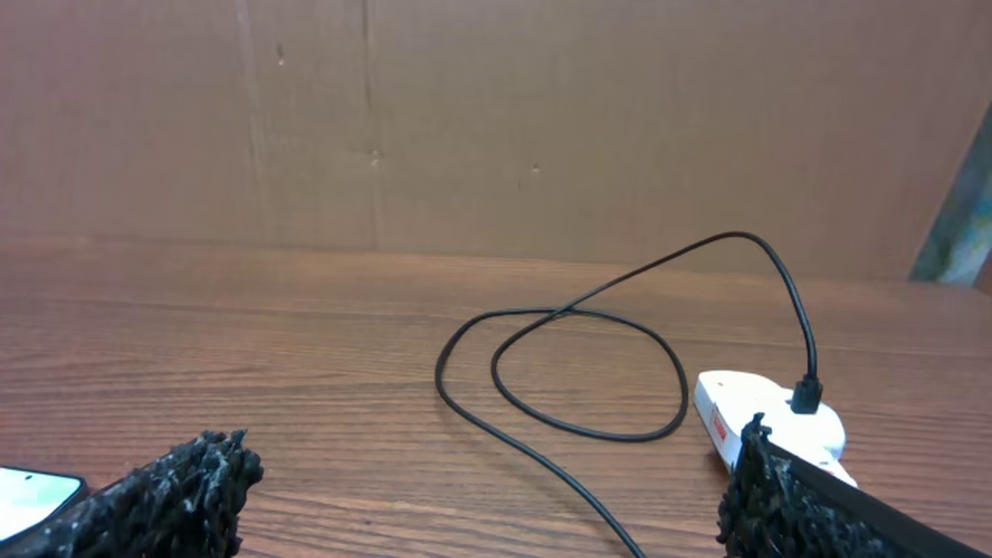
| gripper-frame offset to the phone located at [33, 493] | left by 10.5 in; down by 6.4 in; forward by 5.4 in |
